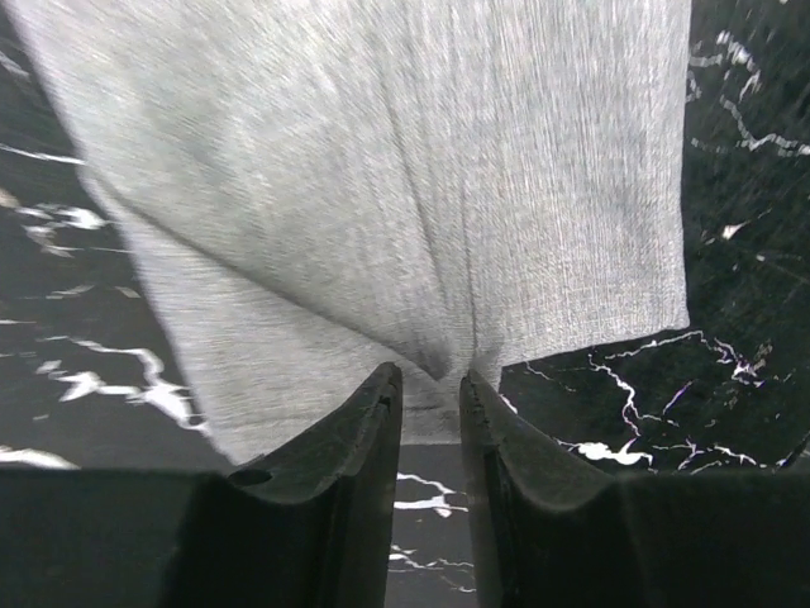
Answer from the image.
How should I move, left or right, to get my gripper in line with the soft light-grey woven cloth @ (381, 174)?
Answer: left
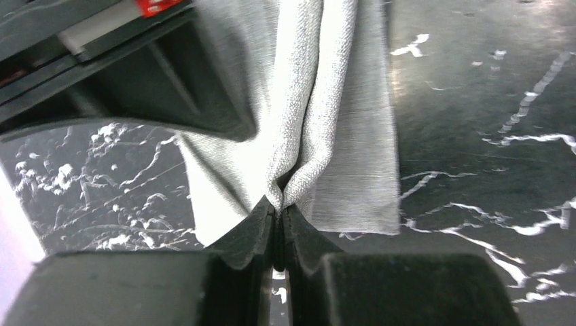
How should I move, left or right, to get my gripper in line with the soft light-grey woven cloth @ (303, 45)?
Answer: right
